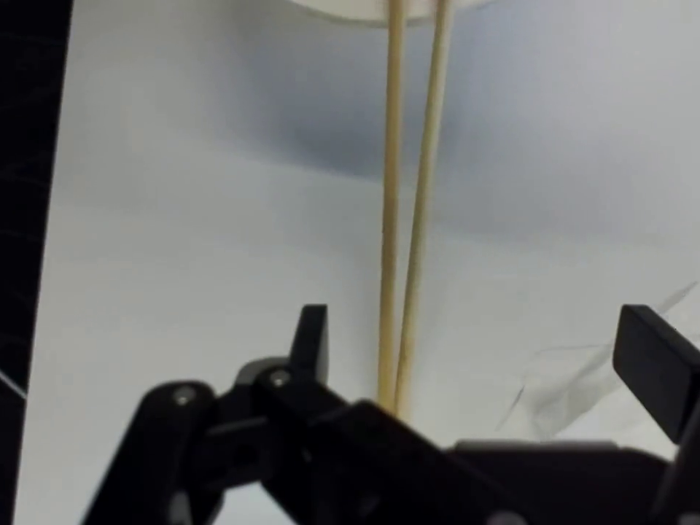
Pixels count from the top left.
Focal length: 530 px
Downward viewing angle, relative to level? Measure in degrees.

88

